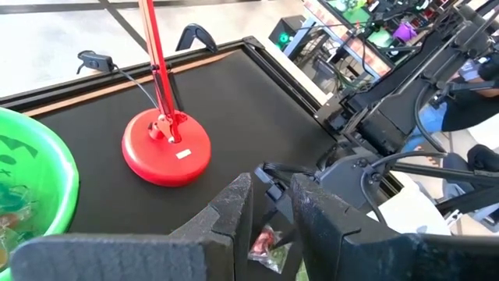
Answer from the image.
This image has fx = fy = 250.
**Question:** If the gripper wants to steer clear of the small white tag @ (182, 154), which way should it move laterally?
**Answer:** right

**Question:** I'm trying to figure out the layout here. Is the green bowl @ (37, 161) on the left or the right of the small white tag @ (182, 154) in the photo?
**Answer:** left

**Question:** Would the gripper's fingertips be past the green bowl @ (37, 161) after a 60 mm push forward? (Y/N)
**Answer:** N

**Question:** does moving the green bowl @ (37, 161) to the small white tag @ (182, 154) mean bringing it closer to the camera or farther from the camera?
**Answer:** farther

